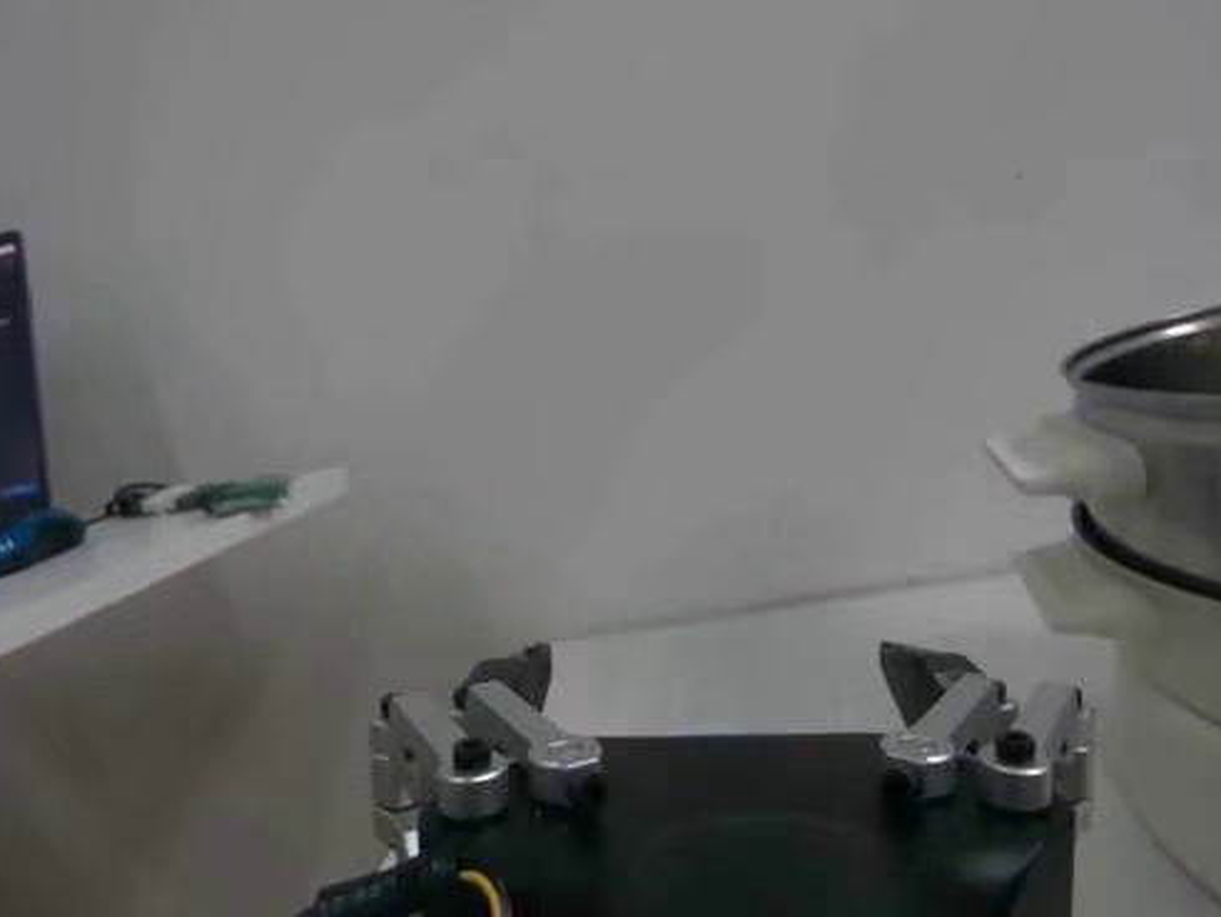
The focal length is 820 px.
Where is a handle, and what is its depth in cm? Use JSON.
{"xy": [1062, 459], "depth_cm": 32.2}
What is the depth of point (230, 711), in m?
0.84
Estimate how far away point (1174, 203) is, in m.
0.63
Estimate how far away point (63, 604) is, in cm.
40.1
